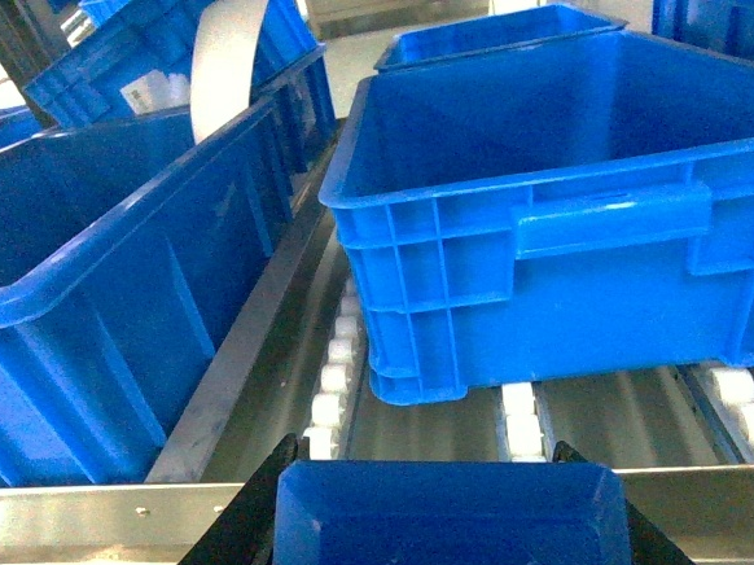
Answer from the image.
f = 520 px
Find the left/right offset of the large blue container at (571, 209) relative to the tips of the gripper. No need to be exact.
right by 4 inches

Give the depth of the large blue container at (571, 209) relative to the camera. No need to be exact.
approximately 11 inches

